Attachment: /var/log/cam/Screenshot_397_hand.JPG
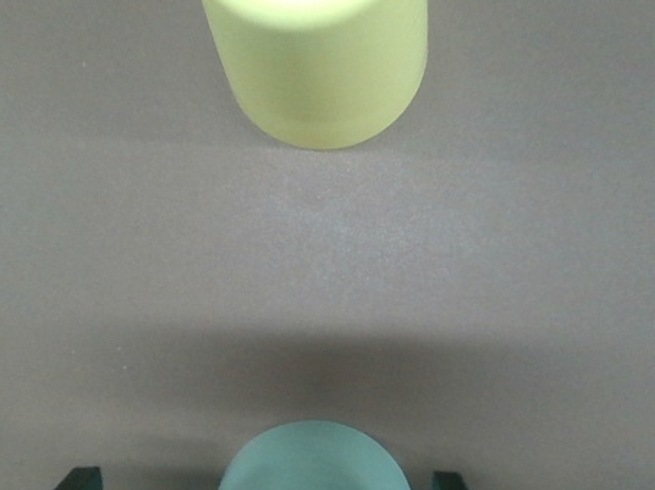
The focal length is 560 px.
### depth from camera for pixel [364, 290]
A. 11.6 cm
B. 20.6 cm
B

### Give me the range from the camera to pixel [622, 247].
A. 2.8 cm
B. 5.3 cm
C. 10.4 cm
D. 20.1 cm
D

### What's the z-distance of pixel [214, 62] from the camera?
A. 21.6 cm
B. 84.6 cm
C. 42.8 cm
A

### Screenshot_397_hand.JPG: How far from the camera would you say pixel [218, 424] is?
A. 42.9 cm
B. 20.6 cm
B

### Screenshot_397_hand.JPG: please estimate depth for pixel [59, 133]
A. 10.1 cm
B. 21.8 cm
B

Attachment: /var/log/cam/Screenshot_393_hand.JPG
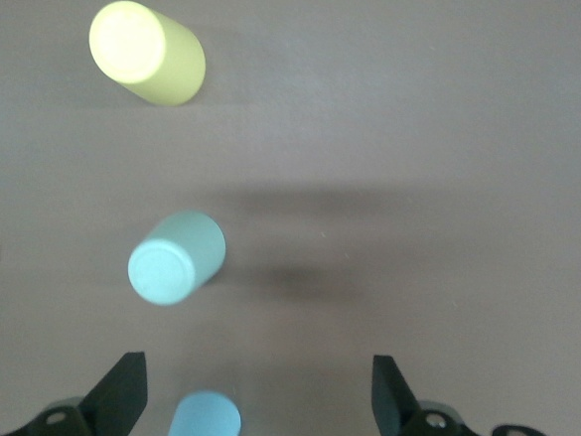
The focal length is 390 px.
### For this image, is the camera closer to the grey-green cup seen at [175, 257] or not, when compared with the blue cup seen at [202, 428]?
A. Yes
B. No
A

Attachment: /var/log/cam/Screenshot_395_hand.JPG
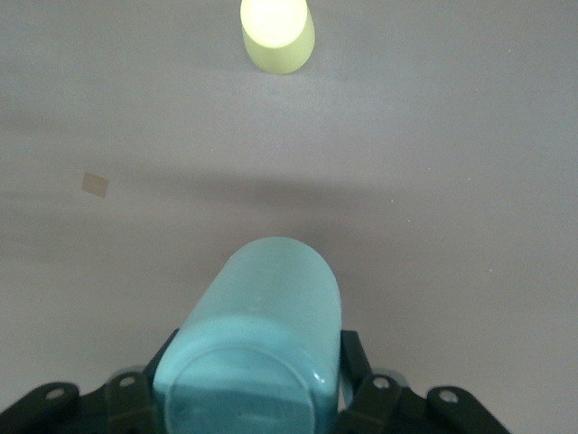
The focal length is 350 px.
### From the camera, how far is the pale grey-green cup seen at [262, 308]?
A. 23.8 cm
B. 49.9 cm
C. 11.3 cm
C

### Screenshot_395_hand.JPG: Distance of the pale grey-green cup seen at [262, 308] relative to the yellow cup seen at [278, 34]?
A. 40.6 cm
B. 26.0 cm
B

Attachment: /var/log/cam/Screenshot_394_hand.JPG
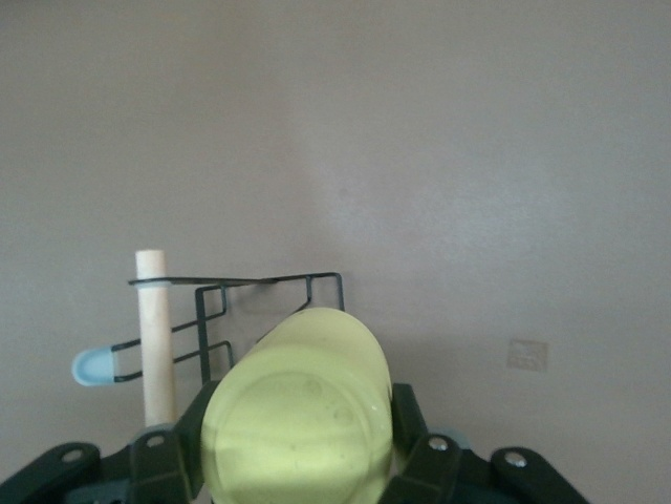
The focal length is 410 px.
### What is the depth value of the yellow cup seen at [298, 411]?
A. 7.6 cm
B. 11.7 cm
B

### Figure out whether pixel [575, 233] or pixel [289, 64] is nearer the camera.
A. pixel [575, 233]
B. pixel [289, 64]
A

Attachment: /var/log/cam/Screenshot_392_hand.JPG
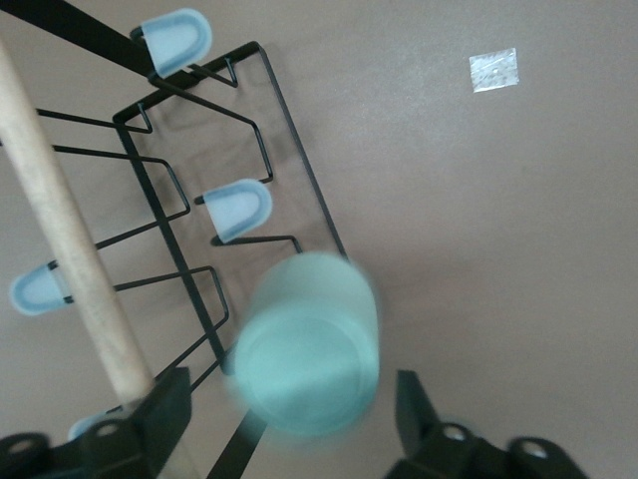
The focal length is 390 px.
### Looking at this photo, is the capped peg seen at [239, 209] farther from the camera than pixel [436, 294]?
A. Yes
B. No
B

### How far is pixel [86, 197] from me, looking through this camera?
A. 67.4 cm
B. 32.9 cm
B

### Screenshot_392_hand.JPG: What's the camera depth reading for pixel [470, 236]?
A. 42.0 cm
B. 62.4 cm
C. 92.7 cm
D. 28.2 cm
D

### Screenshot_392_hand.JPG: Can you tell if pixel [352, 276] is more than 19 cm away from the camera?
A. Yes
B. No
A

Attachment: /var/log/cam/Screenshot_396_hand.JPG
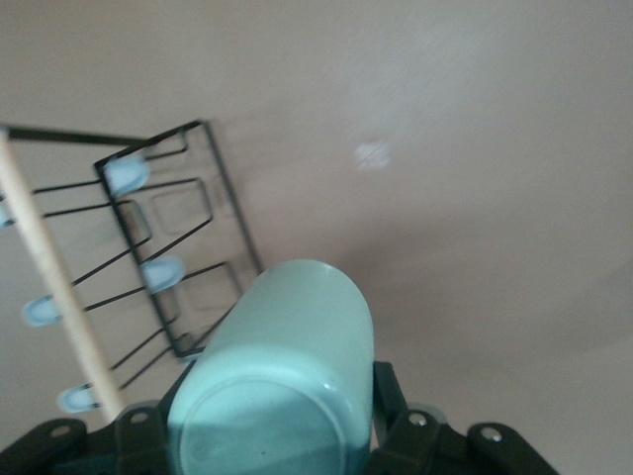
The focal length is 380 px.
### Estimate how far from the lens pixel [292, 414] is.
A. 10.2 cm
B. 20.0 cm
A

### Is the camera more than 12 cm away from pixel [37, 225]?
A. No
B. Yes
B

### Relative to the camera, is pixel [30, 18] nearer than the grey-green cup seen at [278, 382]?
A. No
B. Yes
A

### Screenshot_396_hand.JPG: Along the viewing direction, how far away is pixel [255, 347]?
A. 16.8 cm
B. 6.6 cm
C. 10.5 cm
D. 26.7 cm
C

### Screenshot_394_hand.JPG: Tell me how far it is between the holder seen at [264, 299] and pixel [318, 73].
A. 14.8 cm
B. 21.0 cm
B

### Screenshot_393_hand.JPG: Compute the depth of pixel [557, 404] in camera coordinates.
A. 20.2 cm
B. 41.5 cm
B

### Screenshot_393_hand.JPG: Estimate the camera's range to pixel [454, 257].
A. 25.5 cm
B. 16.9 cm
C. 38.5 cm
C

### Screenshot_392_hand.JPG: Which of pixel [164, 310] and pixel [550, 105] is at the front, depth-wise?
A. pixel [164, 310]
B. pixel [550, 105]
B

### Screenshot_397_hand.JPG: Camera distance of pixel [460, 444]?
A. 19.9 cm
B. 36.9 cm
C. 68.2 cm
A

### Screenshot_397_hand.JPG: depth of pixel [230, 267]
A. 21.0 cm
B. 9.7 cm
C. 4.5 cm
A

